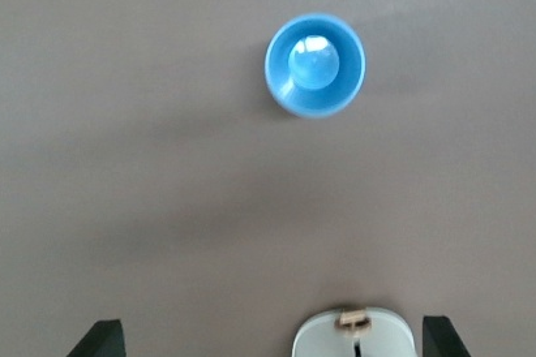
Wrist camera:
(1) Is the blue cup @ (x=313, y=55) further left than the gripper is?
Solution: No
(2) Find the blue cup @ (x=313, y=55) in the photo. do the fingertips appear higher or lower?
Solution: Lower
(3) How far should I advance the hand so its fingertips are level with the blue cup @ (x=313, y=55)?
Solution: ~13.9 in
